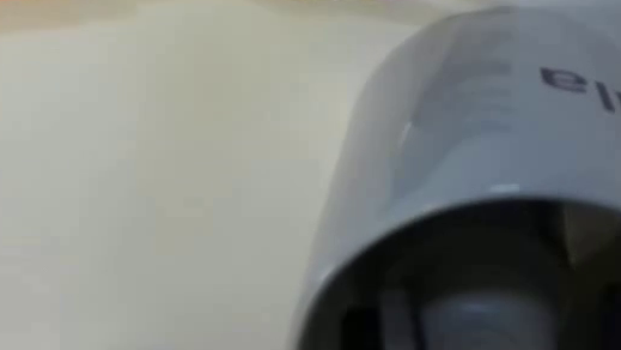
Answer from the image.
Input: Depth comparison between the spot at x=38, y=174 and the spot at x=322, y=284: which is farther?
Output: the spot at x=38, y=174
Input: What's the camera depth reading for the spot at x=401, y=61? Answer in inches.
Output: 8.5in
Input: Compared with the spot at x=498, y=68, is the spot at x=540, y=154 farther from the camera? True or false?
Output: false
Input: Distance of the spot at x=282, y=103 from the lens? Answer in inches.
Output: 9.3in
